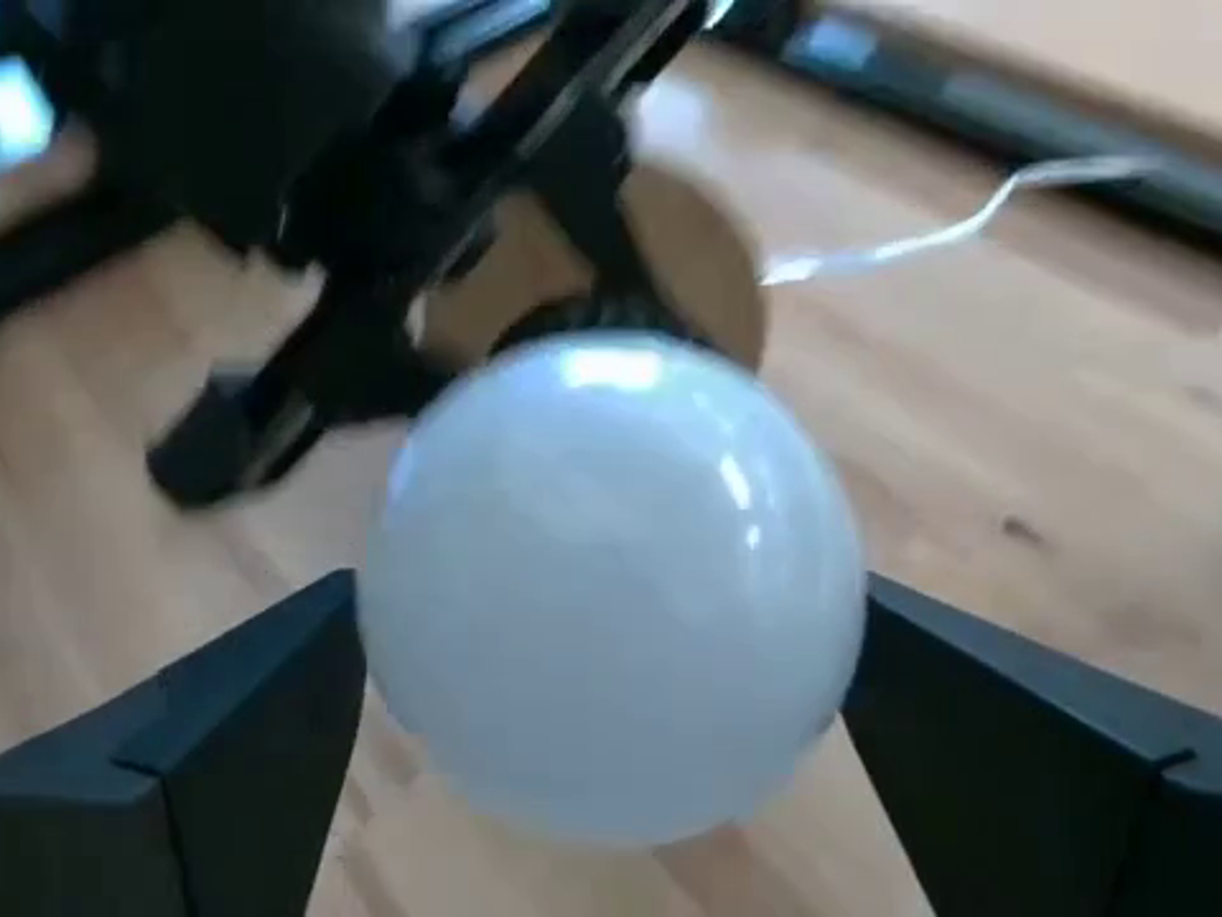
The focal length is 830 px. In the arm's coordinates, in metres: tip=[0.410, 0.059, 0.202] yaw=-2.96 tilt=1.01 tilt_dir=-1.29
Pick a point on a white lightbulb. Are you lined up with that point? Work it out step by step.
White lightbulb: pixel (614, 587)
Where the gripper would land if lowered vertically: (603, 601)
Gap right in the picture: about 0.002 m
Gap up in the picture: about -0.011 m
Picture right, in the arm's axes = (cos(yaw), sin(yaw)) = (cos(-2.96), sin(-2.96)) = (-0.984, -0.181)
Picture up, in the arm's axes = (-sin(yaw), cos(yaw)) = (0.181, -0.984)
Move = gap right * picture right + gap up * picture up = 0.002 * (-0.984, -0.181) + (-0.011) * (0.181, -0.984) = (-0.004, 0.010) m
Target = tip + move = (0.410, 0.059) + (-0.004, 0.010) = (0.406, 0.069) m
Length of the move = sqrt((-0.004)^2 + 0.010^2) = 0.011 m
Lined up (within 0.02 m)? 0.011 < 0.02, so yes
